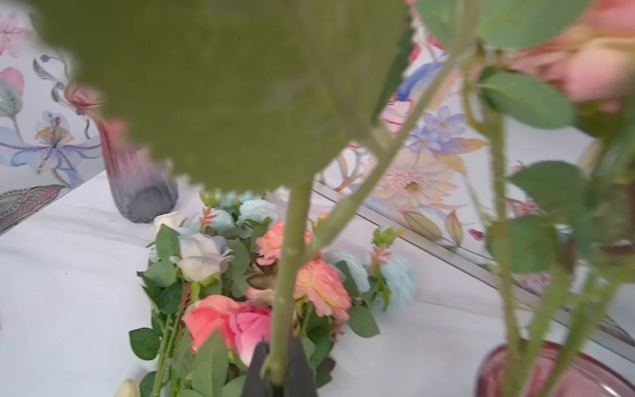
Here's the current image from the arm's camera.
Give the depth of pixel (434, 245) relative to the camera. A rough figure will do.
21 in or so.
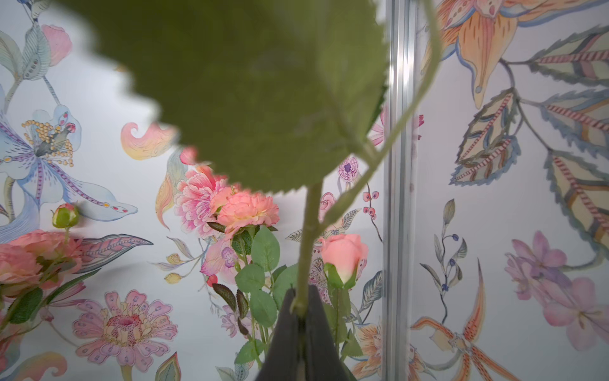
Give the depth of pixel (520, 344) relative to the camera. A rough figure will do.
9 in or so.
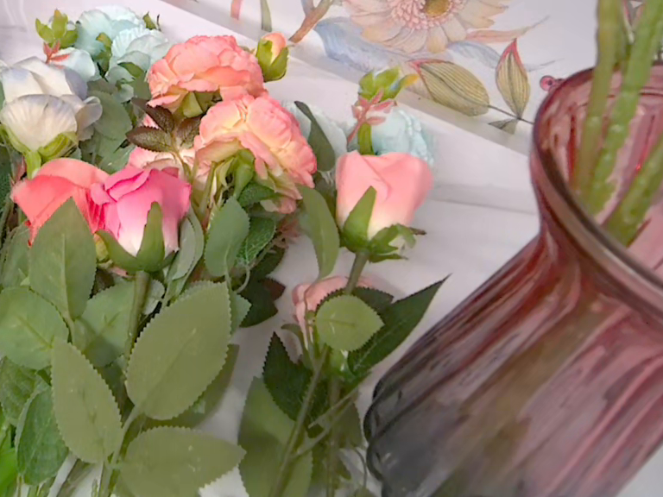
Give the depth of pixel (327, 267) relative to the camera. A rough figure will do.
14 in or so.
